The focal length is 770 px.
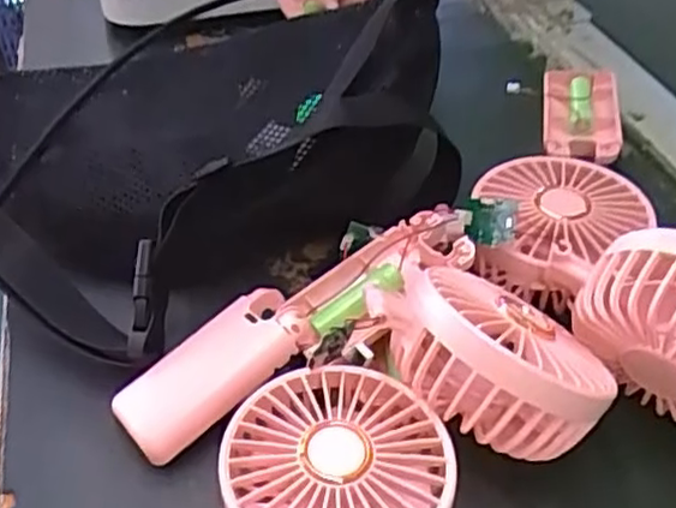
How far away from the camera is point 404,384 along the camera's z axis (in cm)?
31.2

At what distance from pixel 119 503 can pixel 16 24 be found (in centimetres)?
142.0

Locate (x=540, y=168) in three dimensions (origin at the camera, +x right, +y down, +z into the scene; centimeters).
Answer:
(10.7, -4.5, 41.7)

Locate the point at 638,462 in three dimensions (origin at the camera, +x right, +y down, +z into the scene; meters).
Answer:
(0.125, 0.088, 0.336)

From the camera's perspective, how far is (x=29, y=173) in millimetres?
417

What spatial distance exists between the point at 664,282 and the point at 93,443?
25.1cm

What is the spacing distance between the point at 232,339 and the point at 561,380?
145 millimetres

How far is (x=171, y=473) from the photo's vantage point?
0.332 m

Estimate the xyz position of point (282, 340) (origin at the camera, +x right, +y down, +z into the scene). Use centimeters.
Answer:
(-2.5, 3.9, 34.7)

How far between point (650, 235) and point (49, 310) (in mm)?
274

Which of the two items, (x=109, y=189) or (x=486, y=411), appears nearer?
(x=486, y=411)

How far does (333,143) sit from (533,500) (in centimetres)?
18.3

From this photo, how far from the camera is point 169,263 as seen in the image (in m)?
0.401

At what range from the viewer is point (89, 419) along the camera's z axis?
1.153 feet

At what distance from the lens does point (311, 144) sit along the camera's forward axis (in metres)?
0.375

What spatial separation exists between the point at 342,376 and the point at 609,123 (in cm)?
25.3

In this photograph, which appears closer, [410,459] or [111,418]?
[410,459]

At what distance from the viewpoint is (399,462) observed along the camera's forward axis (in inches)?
11.44

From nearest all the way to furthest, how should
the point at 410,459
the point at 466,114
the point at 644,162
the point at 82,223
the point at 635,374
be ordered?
the point at 410,459 → the point at 635,374 → the point at 82,223 → the point at 644,162 → the point at 466,114

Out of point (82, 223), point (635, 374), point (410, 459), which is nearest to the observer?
point (410, 459)

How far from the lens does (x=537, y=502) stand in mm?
321

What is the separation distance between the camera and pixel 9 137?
0.427m

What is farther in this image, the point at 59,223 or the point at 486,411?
the point at 59,223
